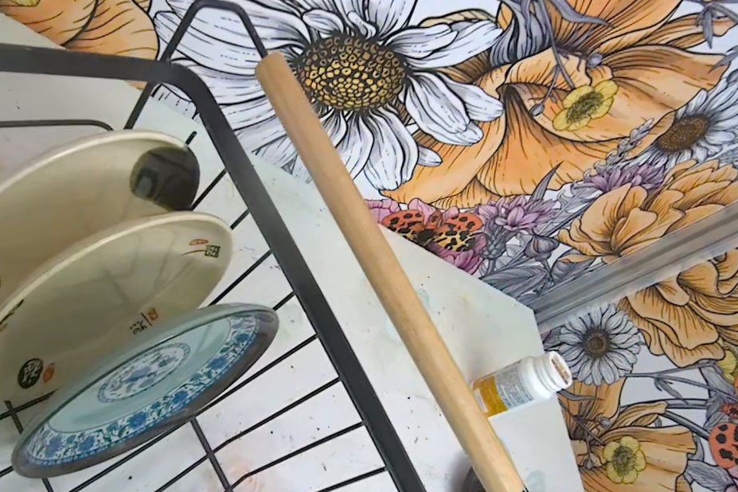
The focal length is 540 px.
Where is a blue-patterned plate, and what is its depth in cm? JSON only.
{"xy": [70, 443], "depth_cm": 29.1}
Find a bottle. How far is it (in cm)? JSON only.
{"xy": [536, 376], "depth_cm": 59.1}
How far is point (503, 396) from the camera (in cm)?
61.6
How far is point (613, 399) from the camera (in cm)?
81.2
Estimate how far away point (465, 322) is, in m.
0.718
